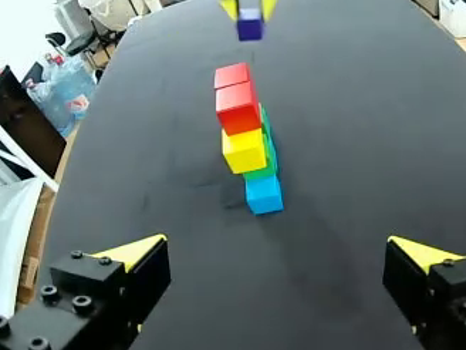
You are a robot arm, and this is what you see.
required jaw opening for the red cube at (237, 104)	3.3 cm
breadth of the blue cube at (263, 189)	3.4 cm
dist the yellow cube at (243, 150) to the blue cube at (263, 189)	5.6 cm
the red cube at (237, 104) observed depth	23.6 cm
the yellow cube at (243, 150) width across	3.4 cm
